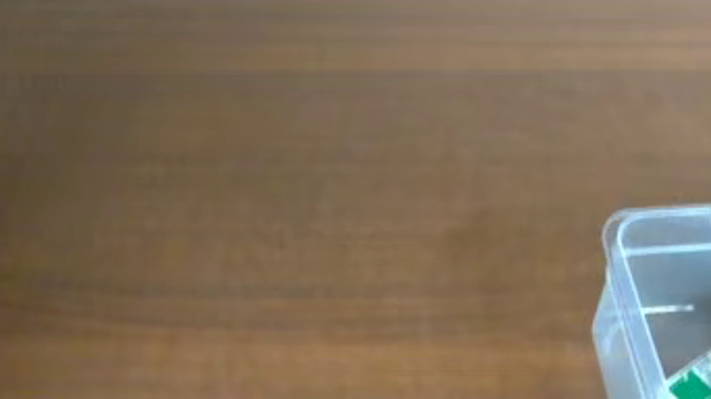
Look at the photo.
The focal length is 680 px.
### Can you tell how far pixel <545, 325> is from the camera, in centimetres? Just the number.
43.6

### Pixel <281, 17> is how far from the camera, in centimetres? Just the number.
67.2

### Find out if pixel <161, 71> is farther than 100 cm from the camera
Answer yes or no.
no

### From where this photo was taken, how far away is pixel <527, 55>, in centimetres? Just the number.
61.8

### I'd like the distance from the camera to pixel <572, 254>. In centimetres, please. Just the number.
47.2

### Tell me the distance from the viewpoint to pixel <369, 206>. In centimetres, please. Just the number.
50.9

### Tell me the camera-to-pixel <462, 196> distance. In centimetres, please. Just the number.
51.2

